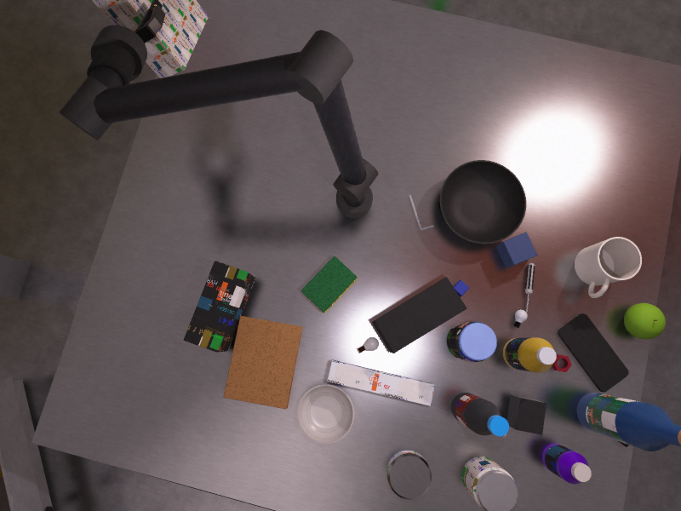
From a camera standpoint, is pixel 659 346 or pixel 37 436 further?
pixel 659 346

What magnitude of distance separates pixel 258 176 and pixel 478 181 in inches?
18.75

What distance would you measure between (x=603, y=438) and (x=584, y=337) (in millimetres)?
200

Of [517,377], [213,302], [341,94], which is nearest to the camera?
[341,94]

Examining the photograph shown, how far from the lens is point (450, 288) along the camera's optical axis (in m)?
0.999

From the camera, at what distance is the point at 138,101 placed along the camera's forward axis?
2.226ft

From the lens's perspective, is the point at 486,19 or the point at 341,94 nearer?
the point at 341,94

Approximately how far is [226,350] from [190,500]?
901mm

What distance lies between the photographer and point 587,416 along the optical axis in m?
0.995

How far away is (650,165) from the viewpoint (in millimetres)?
1124

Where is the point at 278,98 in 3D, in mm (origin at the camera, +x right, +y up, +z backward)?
(-138, 351, -1157)

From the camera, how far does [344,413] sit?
1038 mm

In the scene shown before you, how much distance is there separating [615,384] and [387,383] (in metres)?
0.464

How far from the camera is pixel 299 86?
2.095ft

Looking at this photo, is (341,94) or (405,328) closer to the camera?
(341,94)

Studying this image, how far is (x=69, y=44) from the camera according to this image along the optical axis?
1.941 metres

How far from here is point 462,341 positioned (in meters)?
0.953

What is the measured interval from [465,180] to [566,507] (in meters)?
0.681

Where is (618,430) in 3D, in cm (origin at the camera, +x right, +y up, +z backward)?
(47.5, -29.9, -88.6)

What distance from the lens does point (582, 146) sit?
1133 mm

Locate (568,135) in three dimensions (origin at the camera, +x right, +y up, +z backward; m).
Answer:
(0.500, 0.262, -1.137)

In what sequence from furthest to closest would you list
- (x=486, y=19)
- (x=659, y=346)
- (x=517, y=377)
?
(x=486, y=19) → (x=659, y=346) → (x=517, y=377)

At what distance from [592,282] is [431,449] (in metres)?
0.470
